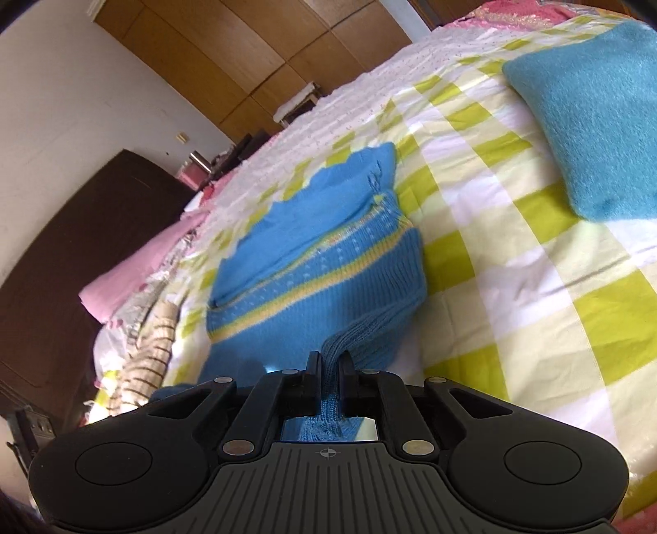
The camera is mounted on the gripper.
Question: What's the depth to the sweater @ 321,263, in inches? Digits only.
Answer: 14.1

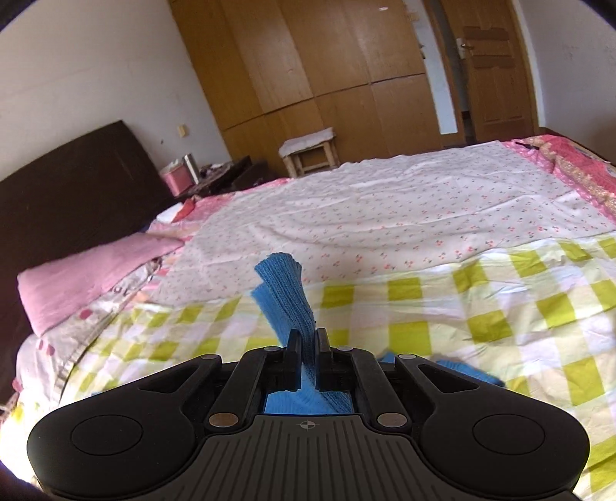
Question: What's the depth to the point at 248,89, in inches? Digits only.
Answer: 74.4

